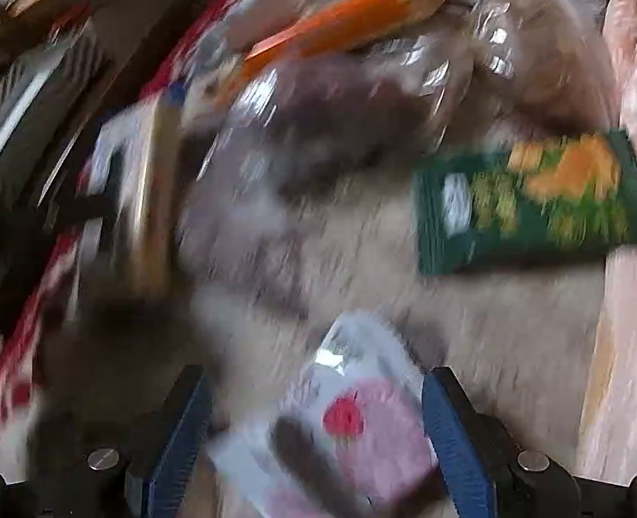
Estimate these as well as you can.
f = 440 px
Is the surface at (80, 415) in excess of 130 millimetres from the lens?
yes
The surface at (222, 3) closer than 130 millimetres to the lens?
no
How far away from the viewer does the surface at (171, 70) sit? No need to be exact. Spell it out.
two hundred ninety-three millimetres
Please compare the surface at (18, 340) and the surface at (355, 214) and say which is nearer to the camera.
the surface at (355, 214)
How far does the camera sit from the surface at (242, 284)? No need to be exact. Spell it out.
one hundred seventy-five millimetres
